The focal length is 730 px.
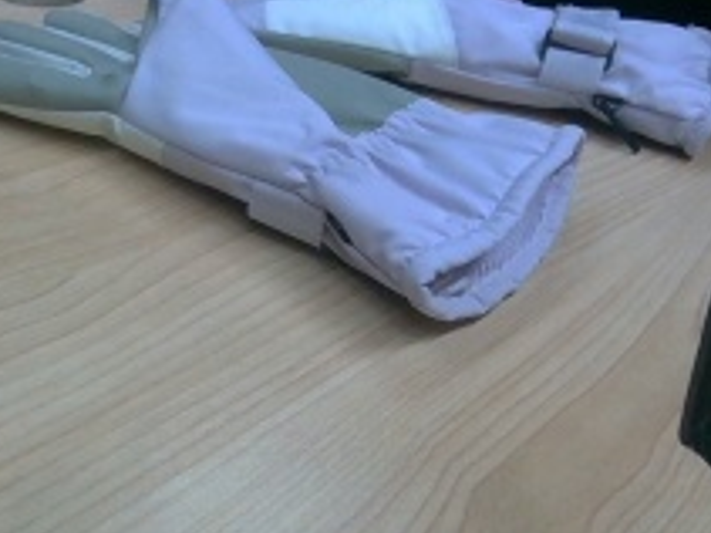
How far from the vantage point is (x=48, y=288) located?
0.200 metres

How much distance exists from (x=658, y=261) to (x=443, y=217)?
9.8cm

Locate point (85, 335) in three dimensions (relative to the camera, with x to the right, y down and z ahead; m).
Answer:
(-0.072, 0.018, 0.188)

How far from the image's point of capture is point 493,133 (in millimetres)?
251

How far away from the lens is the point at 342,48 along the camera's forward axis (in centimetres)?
35.1

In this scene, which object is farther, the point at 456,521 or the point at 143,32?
the point at 143,32

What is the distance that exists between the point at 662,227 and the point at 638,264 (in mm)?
36

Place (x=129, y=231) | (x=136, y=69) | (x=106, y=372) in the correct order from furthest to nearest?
(x=136, y=69), (x=129, y=231), (x=106, y=372)

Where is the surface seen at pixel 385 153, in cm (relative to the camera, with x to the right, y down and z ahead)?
(0.9, -3.6, 23.7)

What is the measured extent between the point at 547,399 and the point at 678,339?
0.197 ft

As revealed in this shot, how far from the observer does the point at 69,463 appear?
15.3 cm

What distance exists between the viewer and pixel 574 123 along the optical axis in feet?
1.210

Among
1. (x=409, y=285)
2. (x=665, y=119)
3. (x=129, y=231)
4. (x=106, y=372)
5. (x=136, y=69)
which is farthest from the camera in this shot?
(x=665, y=119)

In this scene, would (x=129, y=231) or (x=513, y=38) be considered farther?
(x=513, y=38)

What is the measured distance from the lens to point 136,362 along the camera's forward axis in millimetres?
183

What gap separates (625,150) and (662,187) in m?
0.033

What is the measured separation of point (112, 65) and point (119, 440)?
0.173 metres

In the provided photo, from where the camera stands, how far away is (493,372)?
20.6 centimetres

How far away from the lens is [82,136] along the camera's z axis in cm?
28.1

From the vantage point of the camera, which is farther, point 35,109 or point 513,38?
point 513,38

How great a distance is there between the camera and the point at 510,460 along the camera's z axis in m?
0.180

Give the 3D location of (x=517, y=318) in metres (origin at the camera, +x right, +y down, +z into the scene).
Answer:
(0.048, 0.016, 0.229)

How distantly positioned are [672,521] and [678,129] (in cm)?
21.5
